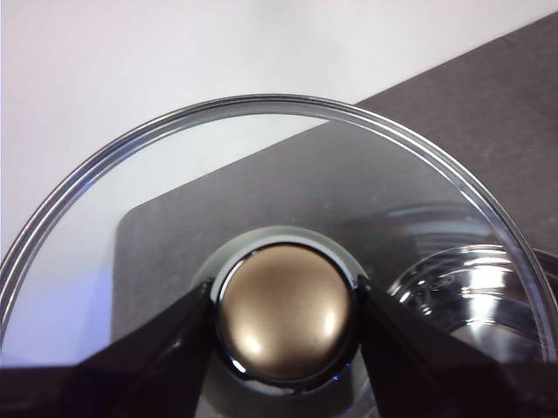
Question: Let me know the depth of point (359, 394).
A: 12 cm B: 46 cm C: 24 cm D: 89 cm
Answer: A

Question: Let me know the depth of point (152, 136).
A: 16 cm B: 8 cm
Answer: A

Question: Let me know the depth of point (397, 319).
A: 6 cm B: 10 cm
Answer: B

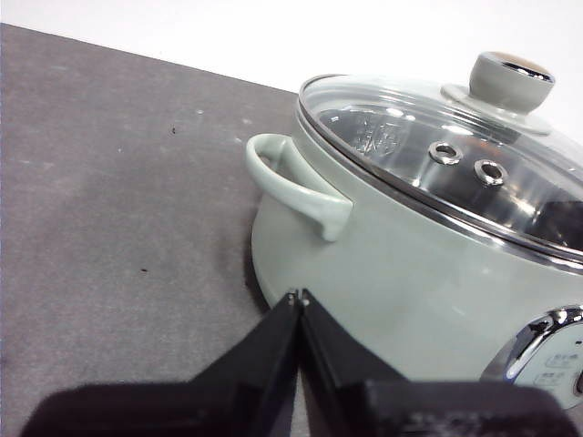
Question: Let me know the depth of the lid knob at (510, 78).
A: 23 cm B: 15 cm
Answer: A

Question: Let me know the depth of point (36, 320).
A: 24 cm B: 9 cm C: 15 cm D: 40 cm
Answer: A

Question: Let me know the depth of point (377, 353).
A: 22 cm B: 47 cm C: 101 cm D: 10 cm
Answer: A

